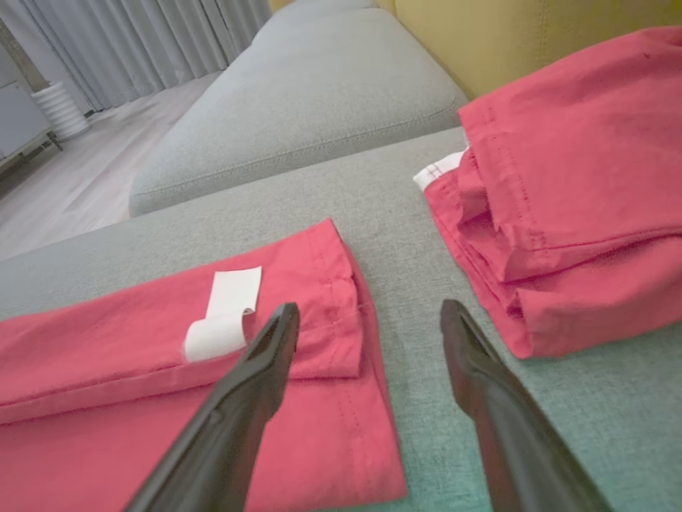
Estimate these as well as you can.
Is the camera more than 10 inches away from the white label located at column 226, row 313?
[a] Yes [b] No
b
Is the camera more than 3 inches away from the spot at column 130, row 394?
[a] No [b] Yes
b
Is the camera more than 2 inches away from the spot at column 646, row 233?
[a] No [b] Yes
b
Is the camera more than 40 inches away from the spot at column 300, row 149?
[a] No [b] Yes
a
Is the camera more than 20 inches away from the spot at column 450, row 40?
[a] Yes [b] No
a
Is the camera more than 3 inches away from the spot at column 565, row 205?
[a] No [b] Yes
b
